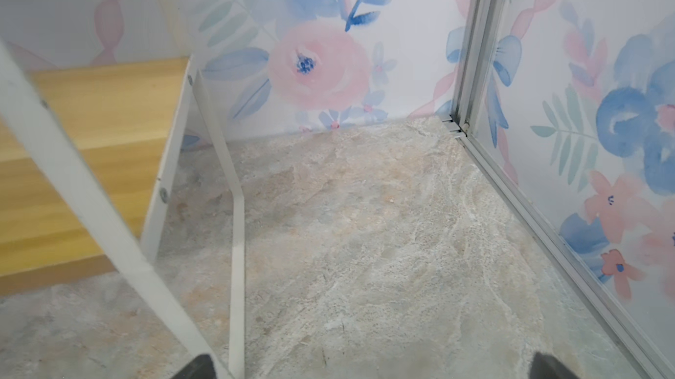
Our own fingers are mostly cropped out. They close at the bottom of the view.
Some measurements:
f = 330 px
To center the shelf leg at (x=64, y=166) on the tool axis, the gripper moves 3.8 inches to the left and 1.8 inches up.
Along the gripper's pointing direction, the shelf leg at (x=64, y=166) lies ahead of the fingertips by 1.4 inches.
